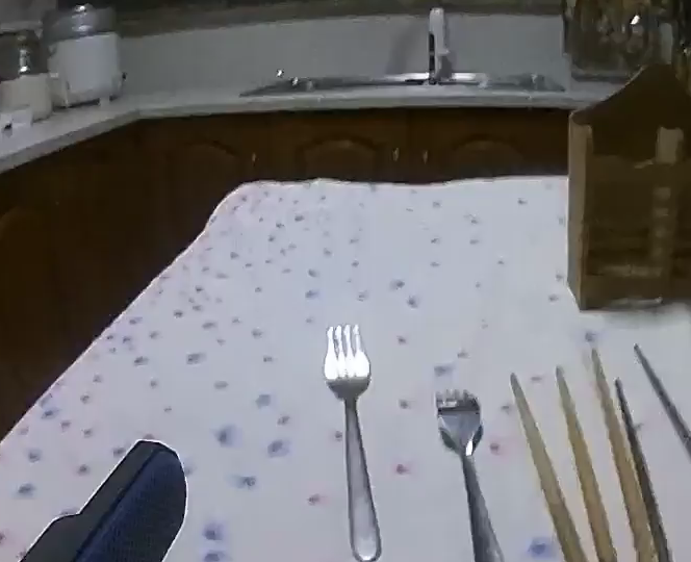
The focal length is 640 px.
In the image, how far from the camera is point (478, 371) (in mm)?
404

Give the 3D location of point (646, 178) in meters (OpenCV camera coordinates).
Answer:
(0.219, -0.075, 0.431)

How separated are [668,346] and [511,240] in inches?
9.44

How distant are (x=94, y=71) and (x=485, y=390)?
5.755 ft

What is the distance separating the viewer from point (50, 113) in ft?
5.156

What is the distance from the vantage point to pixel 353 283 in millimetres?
549

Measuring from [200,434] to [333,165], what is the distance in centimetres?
124.6

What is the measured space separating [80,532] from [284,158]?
1.525 m

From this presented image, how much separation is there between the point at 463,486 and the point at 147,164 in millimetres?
1504

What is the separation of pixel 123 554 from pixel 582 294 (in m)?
0.445

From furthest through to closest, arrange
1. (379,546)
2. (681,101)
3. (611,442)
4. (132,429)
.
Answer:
1. (681,101)
2. (132,429)
3. (611,442)
4. (379,546)

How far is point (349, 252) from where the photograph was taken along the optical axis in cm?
61.7

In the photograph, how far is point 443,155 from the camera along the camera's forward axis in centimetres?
149.8

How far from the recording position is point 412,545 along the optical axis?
270mm

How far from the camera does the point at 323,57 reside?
2.003m

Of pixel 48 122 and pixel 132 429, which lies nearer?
pixel 132 429

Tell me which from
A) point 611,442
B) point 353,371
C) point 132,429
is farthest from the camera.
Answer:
point 353,371

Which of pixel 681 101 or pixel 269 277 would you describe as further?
pixel 269 277

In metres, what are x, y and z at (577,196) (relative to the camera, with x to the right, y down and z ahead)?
(0.178, -0.066, 0.473)

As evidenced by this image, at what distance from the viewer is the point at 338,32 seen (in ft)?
6.454

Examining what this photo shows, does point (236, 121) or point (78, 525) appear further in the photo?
point (236, 121)

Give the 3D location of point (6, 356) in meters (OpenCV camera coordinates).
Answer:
(-0.661, 0.146, 1.117)

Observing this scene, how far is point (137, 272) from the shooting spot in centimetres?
163.1
